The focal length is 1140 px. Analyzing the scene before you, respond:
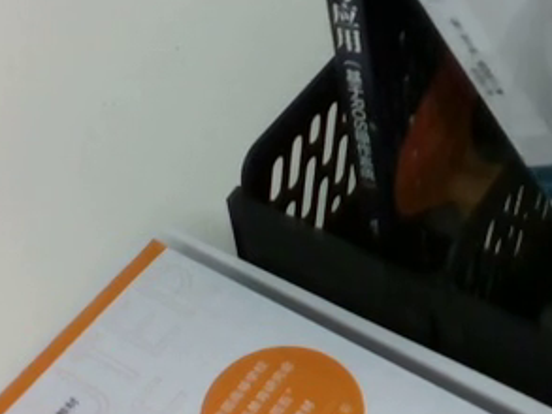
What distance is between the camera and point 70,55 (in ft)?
1.878

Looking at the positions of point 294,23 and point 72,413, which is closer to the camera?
point 72,413

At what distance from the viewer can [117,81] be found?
0.557 meters

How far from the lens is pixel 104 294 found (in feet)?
1.285

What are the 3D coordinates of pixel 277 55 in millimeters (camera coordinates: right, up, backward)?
(1, 74, -558)

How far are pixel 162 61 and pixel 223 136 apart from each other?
2.46 inches

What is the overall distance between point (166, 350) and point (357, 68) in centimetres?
11.3

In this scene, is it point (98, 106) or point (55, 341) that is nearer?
point (55, 341)

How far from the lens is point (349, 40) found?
376 millimetres

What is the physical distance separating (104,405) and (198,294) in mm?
49

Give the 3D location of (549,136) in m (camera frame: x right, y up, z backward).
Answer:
(0.077, 0.020, -0.320)

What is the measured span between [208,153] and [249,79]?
5.0 cm

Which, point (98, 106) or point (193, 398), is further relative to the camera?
point (98, 106)

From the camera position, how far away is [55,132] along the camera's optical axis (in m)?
0.538

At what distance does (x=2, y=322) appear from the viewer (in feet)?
1.542

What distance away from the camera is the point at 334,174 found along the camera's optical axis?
45.6 cm

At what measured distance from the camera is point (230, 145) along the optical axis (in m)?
0.521

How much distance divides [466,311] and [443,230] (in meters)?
0.101

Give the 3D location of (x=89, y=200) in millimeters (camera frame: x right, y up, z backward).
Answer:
(-82, 3, -509)

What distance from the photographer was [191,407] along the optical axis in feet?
1.162

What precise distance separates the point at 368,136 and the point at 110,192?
0.497ft
